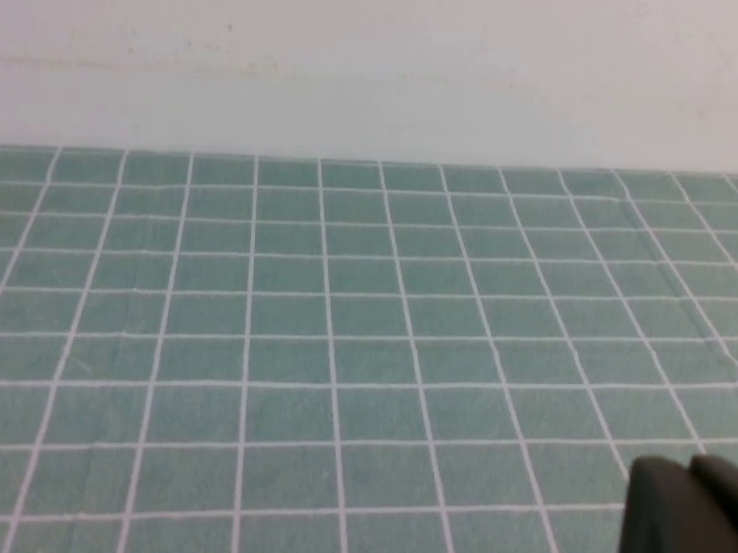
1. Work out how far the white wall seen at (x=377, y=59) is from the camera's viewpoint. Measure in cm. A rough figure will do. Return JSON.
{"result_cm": 60}
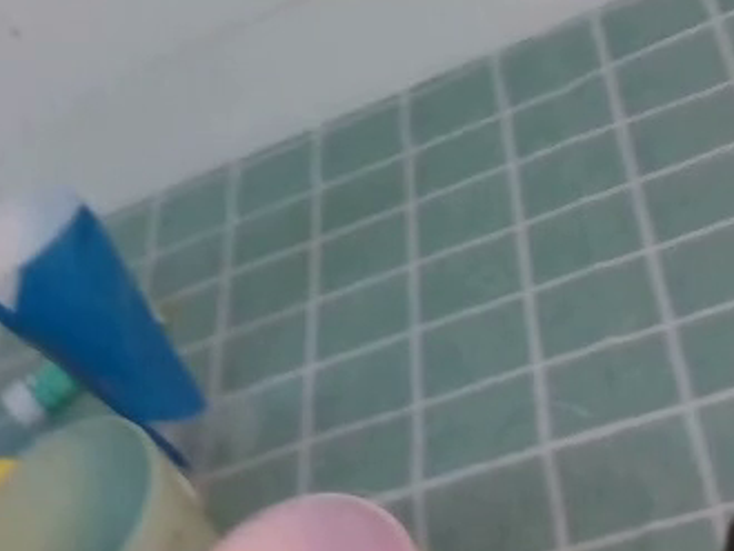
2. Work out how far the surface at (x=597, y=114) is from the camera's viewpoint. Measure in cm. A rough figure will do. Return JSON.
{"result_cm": 59}
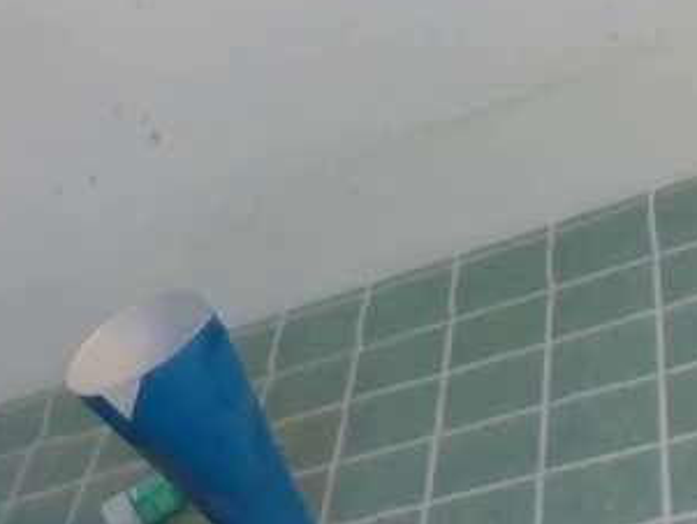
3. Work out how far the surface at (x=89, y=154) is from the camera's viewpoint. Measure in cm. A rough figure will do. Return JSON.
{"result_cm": 70}
